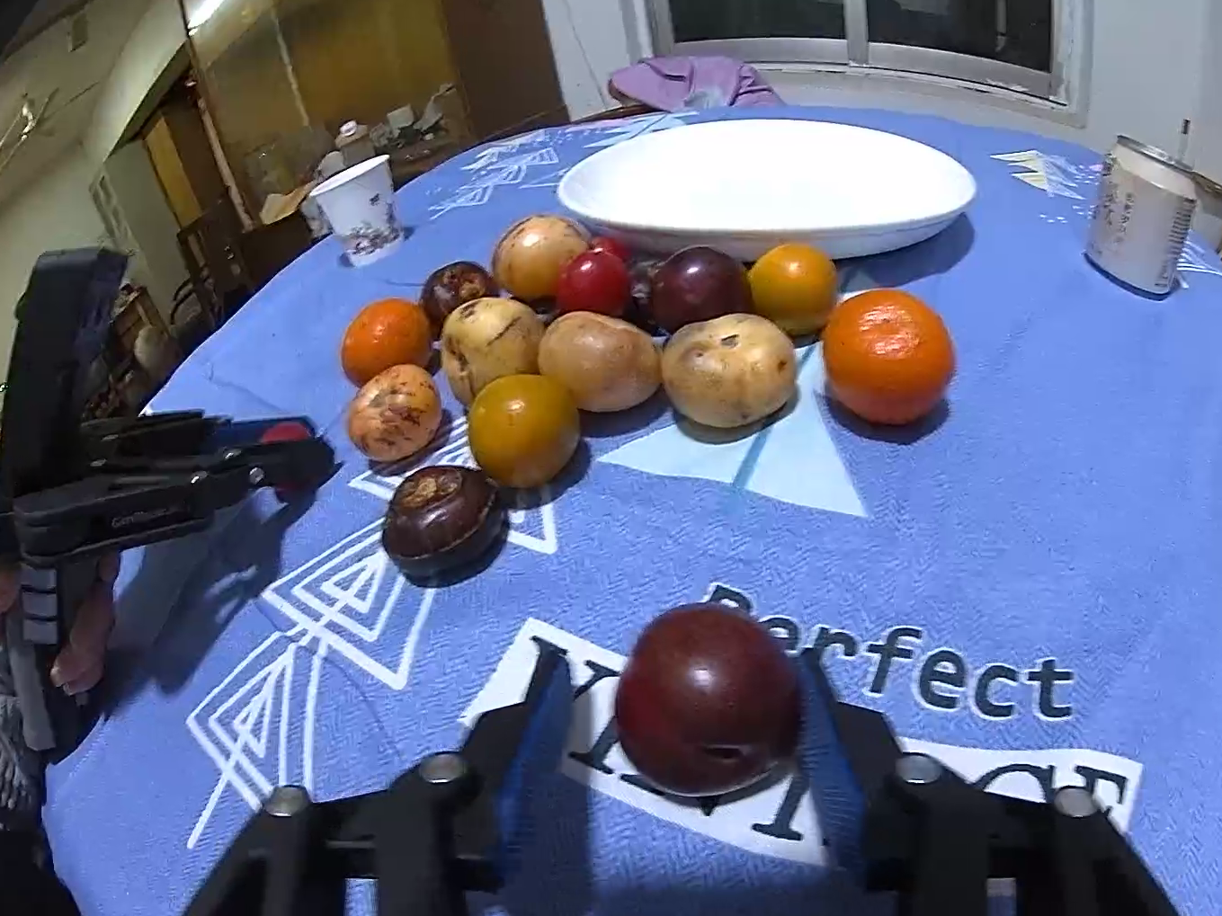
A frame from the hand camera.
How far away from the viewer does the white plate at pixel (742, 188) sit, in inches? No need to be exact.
13 inches from the camera.

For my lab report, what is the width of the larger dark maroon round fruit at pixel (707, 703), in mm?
About 36 millimetres, judging by the image.

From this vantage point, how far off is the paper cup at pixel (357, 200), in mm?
Depth: 334 millimetres.

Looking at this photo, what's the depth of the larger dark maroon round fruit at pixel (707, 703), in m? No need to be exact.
0.09 metres, roughly.

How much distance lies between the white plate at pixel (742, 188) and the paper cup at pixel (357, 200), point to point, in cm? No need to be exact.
My estimate is 31 centimetres.

